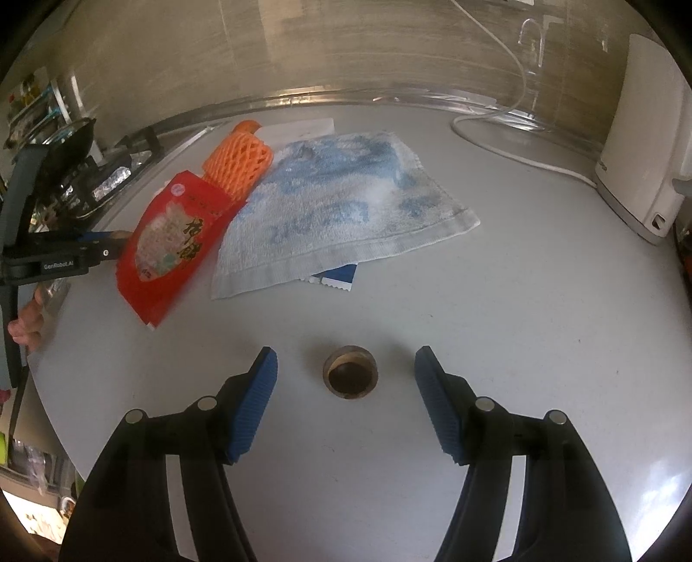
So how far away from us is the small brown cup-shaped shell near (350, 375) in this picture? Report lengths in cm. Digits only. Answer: 11.1
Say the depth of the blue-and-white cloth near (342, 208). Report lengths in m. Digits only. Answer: 0.168
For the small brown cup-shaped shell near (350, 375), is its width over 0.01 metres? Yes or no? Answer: yes
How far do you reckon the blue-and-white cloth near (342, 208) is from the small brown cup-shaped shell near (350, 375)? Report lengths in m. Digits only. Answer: 0.106
